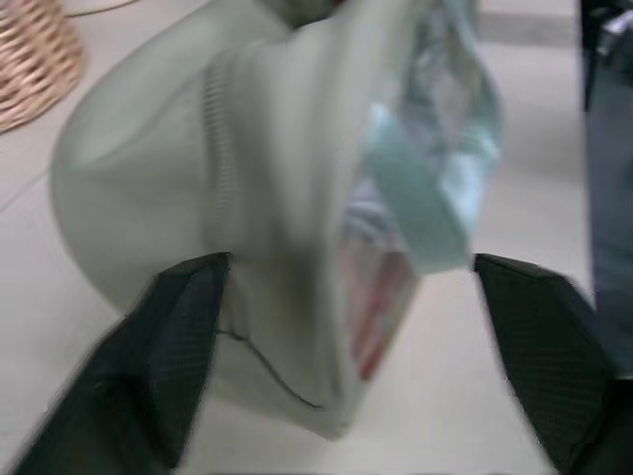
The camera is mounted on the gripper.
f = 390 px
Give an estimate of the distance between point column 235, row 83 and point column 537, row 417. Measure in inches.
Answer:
3.9 inches
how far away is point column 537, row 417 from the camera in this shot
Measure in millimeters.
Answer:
75 millimeters
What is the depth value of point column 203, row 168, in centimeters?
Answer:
10.0 centimeters
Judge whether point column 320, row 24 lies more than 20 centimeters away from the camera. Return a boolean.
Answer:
false
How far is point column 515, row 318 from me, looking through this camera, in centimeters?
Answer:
8.4 centimeters
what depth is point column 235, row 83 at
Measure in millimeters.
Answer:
94 millimeters
